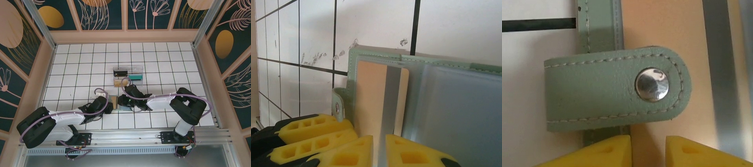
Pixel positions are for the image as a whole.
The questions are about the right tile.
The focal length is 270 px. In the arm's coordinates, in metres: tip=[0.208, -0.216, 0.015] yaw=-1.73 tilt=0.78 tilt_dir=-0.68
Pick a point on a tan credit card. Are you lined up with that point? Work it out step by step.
Tan credit card: pixel (659, 20)
Spot straight below the gripper: (644, 147)
Offset right in the picture ≈ 0.005 m
Offset up in the picture ≈ 0.047 m
Picture right, in the arm's axes = (cos(yaw), sin(yaw)) = (cos(-1.73), sin(-1.73)) = (-0.159, -0.987)
Picture up, in the arm's axes = (-sin(yaw), cos(yaw)) = (0.987, -0.159)
Move = offset right × picture right + offset up × picture up = 0.005 × (-0.159, -0.987) + 0.047 × (0.987, -0.159) = (0.046, -0.012) m
Target = tip + move = (0.208, -0.216) + (0.046, -0.012) = (0.254, -0.228) m
Length of the move = √(0.046² + (-0.012)²) = 0.048 m
Lined up (within 0.02 m)? 0.048 ≥ 0.02, so no
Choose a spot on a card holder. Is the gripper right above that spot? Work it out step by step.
Card holder: pixel (598, 89)
Spot straight below the gripper: (644, 147)
Offset right in the picture ≈ -0.022 m
Offset up in the picture ≈ 0.020 m
Picture right, in the arm's axes = (cos(yaw), sin(yaw)) = (cos(-1.73), sin(-1.73)) = (-0.159, -0.987)
Picture up, in the arm's axes = (-sin(yaw), cos(yaw)) = (0.987, -0.159)
Move = offset right × picture right + offset up × picture up = -0.022 × (-0.159, -0.987) + 0.020 × (0.987, -0.159) = (0.023, 0.019) m
Target = tip + move = (0.208, -0.216) + (0.023, 0.019) = (0.231, -0.197) m
Length of the move = √(0.023² + 0.019²) = 0.030 m
Lined up (within 0.02 m)? 0.030 ≥ 0.02, so no
